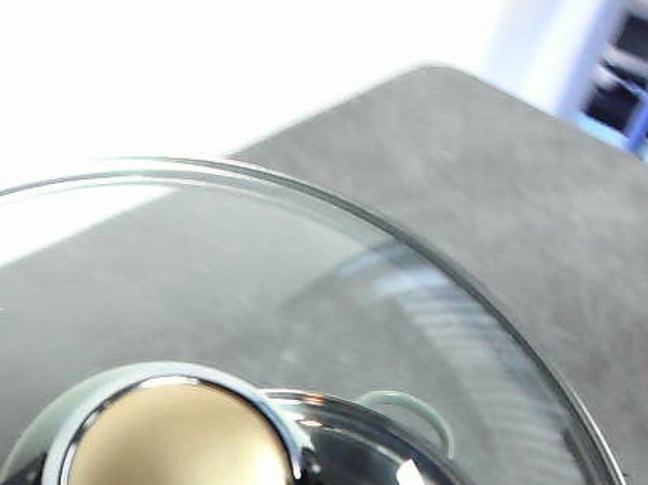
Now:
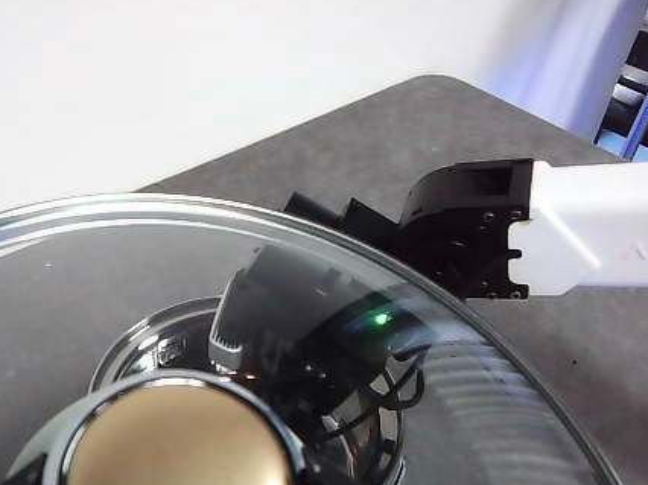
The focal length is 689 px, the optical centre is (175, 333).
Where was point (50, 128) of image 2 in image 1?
out of view
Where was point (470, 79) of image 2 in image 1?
[468, 69]
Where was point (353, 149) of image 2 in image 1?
[355, 158]
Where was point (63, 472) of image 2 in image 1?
moved
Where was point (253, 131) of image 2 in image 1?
[238, 137]
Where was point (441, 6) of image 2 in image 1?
out of view
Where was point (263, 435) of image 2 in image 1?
moved
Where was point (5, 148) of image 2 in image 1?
out of view
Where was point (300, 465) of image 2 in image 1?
on the gripper
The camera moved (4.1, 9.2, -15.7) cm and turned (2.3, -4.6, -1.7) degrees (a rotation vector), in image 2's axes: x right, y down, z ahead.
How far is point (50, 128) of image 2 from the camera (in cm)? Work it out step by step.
Match in image 1: out of view, so can't triangulate
Estimated depth ≈ 83.5 cm
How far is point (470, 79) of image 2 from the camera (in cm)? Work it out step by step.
Match in image 1: (468, 69)
Lens distortion: small
Without the rotation = (468, 69) rotated by (-2.3, 4.6, 1.7) degrees = (539, 101)
Parallax in x = 539 - 470 = 69 px
Pixels from centre = 539 - 175 = 364 px
Depth = (focal length × move right - pixels from centre × move ahead) / parallax = (689 × 4.1 - 364 × (-15.7)) / 69 = (2824.9 - (-5714.8)) / 69 = 8539.7 / 69 = 123.8 cm
